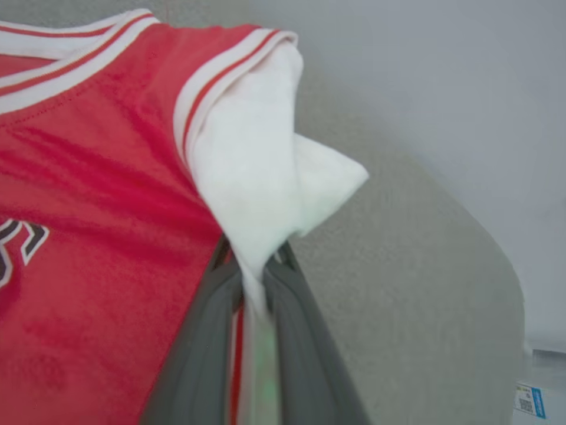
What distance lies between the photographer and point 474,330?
0.29 meters

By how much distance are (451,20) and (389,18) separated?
68mm

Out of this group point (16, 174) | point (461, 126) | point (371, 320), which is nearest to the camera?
point (16, 174)

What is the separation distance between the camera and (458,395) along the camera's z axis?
255mm

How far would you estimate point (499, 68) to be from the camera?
1.156ft

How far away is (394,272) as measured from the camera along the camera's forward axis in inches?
9.60

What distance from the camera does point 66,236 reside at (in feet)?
0.39

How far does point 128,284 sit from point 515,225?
2.006 ft

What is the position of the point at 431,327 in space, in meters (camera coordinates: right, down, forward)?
(0.123, 0.096, 0.253)

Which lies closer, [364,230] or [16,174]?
[16,174]

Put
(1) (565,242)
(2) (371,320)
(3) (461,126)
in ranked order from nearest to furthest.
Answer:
(2) (371,320), (3) (461,126), (1) (565,242)

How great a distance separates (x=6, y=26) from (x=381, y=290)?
0.964 feet

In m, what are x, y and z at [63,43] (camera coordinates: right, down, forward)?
(-0.116, -0.090, 0.136)

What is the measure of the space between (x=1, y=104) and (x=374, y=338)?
26.3 centimetres

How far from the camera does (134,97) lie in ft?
0.43

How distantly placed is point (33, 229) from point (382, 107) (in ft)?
1.51

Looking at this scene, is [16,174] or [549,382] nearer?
[16,174]

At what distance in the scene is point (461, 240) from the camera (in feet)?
1.03

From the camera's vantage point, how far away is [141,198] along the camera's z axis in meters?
0.13

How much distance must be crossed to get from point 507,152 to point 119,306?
51.1 cm

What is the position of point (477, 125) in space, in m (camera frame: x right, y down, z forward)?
(0.266, -0.119, 0.416)

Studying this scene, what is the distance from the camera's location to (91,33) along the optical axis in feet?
0.46

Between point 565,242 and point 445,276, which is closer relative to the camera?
point 445,276
